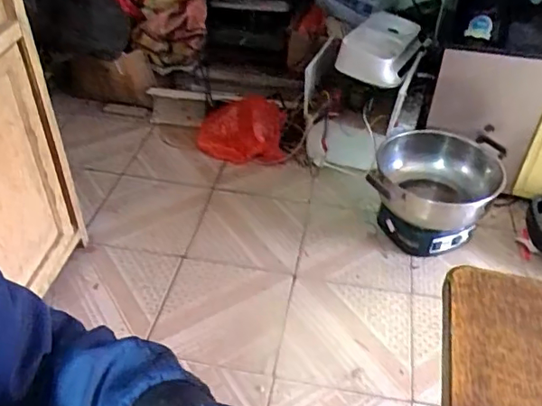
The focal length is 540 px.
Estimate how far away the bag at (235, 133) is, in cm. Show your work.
Endpoints: (199, 130), (282, 129)
True size ~ 28.2 cm
Apparent size = sqrt((282 - 199)**2 + (130 - 129)**2) = 83 px
Distance from the camera = focal length * true size / apparent size = 540 * 28.2 / 83 = 183.5 cm
